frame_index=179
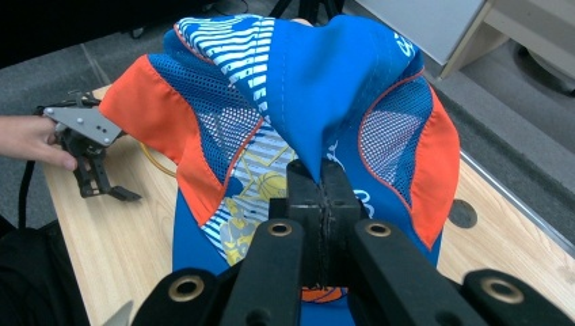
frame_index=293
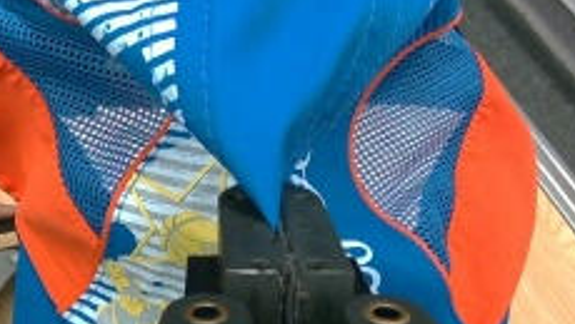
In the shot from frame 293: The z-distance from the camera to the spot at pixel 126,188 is 13.2cm.
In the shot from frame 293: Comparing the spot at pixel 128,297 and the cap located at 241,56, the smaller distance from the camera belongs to the cap located at 241,56.
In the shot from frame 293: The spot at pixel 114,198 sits 13.2cm from the camera.
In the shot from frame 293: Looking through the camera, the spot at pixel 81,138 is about 13.4cm away.
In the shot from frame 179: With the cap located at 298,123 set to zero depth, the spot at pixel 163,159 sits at 37.9cm.
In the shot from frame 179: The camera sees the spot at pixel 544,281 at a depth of 41.3cm.
